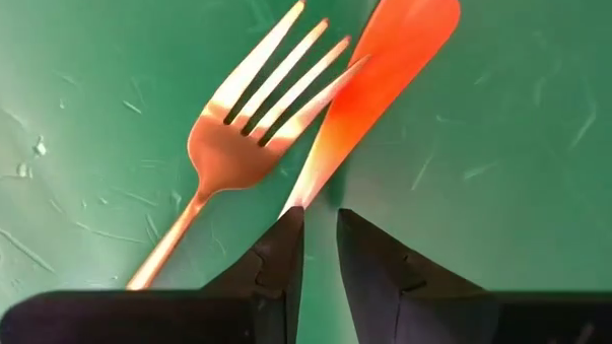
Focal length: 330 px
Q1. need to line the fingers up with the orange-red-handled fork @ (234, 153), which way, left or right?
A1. That's left.

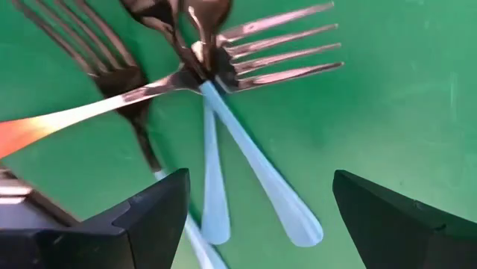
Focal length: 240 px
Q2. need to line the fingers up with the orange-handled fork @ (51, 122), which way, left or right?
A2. That's left.

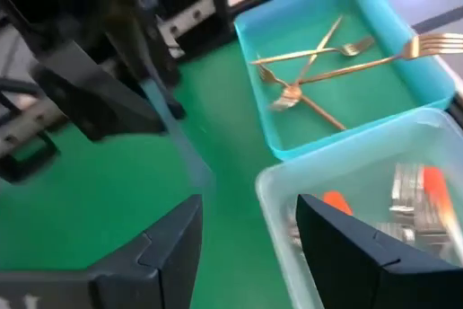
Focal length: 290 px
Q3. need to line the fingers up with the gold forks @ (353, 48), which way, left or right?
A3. That's right.

